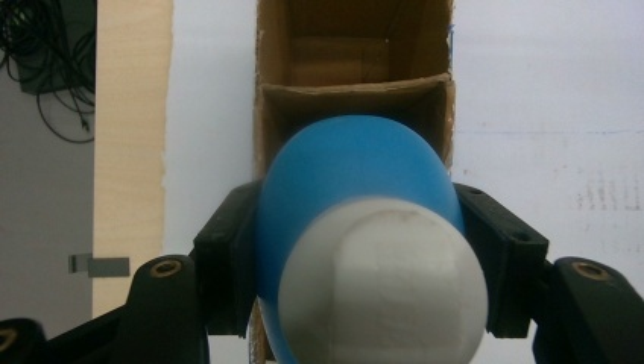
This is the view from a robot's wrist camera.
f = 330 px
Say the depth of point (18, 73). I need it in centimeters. 102 centimeters
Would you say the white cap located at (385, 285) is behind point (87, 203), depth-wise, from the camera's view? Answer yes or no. no
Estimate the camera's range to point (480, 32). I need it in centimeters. 34 centimeters
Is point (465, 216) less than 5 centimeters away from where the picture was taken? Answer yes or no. no
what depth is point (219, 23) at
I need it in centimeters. 34 centimeters
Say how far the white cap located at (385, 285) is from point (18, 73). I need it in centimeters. 140 centimeters
